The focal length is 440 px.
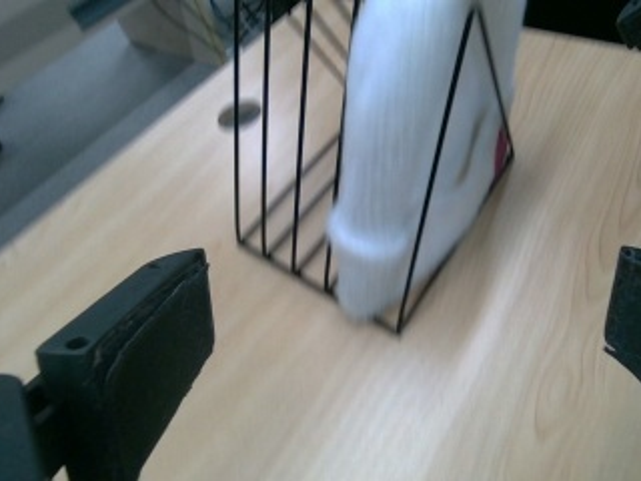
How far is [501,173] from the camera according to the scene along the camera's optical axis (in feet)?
1.153

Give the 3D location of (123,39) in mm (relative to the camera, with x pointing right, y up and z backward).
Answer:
(-856, 882, -1980)

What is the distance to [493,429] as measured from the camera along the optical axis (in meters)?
0.248

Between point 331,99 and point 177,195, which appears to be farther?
point 331,99

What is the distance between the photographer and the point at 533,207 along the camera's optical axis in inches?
12.93

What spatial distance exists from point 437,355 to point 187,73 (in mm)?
1704

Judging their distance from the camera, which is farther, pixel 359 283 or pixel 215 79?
pixel 215 79

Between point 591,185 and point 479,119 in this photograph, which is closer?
point 479,119

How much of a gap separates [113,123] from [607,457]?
173.4cm

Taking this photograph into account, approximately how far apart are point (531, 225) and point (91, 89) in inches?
74.62

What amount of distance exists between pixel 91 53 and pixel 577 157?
2.139 meters

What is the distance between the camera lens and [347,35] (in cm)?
52.8

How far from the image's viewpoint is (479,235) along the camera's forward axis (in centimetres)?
32.5

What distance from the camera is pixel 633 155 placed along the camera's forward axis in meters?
0.335

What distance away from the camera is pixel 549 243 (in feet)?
1.008

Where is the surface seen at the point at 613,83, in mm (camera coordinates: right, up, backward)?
(280, 150, -387)

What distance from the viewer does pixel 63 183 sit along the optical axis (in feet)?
4.842
